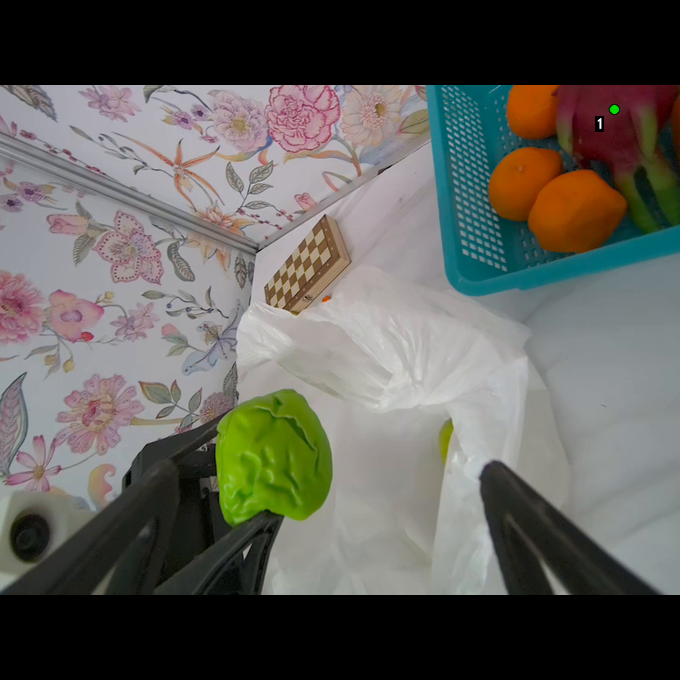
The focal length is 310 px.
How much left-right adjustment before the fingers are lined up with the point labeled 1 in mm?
Close to 252 millimetres right.

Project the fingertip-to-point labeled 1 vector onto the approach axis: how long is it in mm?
243 millimetres.

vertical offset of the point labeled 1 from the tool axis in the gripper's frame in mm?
Estimate: 105 millimetres up.

